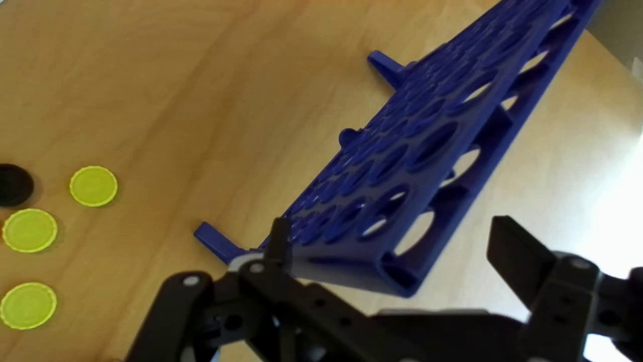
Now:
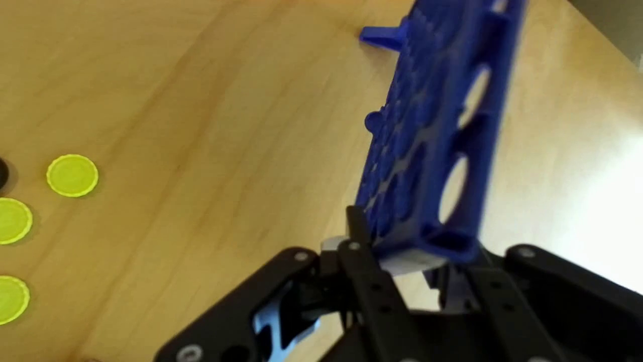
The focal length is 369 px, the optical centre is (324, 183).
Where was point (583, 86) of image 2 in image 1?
[578, 90]
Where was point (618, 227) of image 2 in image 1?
[610, 226]
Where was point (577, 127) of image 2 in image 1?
[571, 131]
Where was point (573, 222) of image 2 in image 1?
[567, 223]
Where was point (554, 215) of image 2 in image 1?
[549, 217]
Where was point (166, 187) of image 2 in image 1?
[181, 195]
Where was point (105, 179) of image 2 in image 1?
[124, 189]
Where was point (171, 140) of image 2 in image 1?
[185, 151]
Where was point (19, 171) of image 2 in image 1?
[43, 183]
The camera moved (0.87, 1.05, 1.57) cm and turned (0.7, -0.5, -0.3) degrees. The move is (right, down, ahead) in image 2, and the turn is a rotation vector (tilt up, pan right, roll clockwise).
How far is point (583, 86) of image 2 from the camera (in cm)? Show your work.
In image 1: (578, 90)
Lens distortion: small
With the camera's turn undone = (578, 90) rotated by (-0.7, 0.5, 0.3) degrees = (582, 96)
Parallax in y = 96 - 86 = 10 px
Pixels from centre = 96 - 183 = -87 px
Depth = (focal length * move down - pixels from centre * move ahead) / parallax = (369 * 1.05 - (-87) * 1.57) / 10 = (387.45 - (-136.59)) / 10 = 524.04 / 10 = 52.4 cm
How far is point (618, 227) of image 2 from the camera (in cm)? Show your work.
In image 1: (610, 226)
Lens distortion: small
With the camera's turn undone = (610, 226) rotated by (-0.7, 0.5, 0.3) degrees = (615, 232)
Parallax in y = 232 - 227 = 5 px, too small to triangulate
Depth by eye: about 50.2 cm
